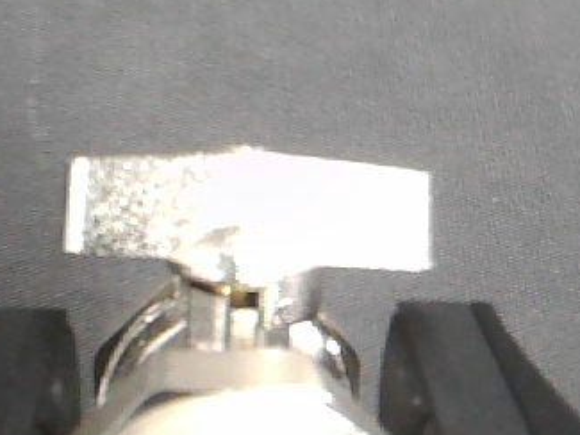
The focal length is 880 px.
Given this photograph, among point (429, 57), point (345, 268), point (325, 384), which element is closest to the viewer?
point (325, 384)

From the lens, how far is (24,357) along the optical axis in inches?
3.84

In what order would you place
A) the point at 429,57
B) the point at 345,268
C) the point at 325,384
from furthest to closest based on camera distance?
1. the point at 429,57
2. the point at 345,268
3. the point at 325,384

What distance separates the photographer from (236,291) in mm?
102

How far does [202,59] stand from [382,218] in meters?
0.232

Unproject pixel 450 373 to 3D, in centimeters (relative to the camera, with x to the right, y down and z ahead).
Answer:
(1.7, 1.6, 9.8)

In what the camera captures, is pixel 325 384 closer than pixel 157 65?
Yes

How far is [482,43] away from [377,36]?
0.043 meters

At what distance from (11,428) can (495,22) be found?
12.40 inches

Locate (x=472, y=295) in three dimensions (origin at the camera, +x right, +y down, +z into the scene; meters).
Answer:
(0.062, 0.026, 0.314)

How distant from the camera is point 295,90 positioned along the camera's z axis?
33.2 cm

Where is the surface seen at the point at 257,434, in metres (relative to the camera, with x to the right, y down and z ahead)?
(-0.003, 0.020, 0.084)

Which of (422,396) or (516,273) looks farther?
(516,273)

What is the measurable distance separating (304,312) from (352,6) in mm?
265

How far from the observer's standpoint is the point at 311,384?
0.090m

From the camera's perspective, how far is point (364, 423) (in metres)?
0.090

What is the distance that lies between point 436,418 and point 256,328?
2.3 centimetres

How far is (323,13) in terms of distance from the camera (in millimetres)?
349

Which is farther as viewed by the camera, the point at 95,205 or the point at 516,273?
the point at 516,273

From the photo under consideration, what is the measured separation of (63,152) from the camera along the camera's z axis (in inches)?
11.88

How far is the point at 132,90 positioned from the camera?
318 mm

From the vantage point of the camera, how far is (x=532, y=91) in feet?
1.159

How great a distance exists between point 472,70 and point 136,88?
13.4 cm
